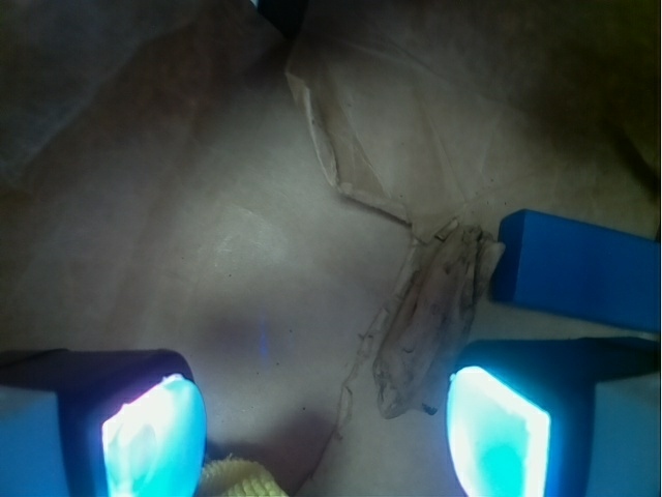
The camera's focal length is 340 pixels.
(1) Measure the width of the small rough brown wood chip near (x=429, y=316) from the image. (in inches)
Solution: 0.8 in
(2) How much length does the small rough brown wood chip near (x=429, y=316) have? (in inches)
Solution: 2.6 in
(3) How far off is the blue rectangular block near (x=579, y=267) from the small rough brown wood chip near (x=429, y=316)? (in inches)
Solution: 2.0 in
